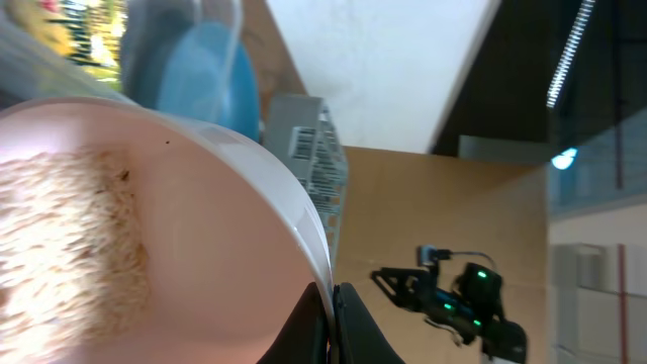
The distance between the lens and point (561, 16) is 54.9 cm.
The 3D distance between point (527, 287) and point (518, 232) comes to 17.6 cm.
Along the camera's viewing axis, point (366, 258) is 113.8 cm out.
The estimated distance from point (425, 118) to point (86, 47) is 84.3 cm.
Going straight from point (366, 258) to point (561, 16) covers 84.1 cm.
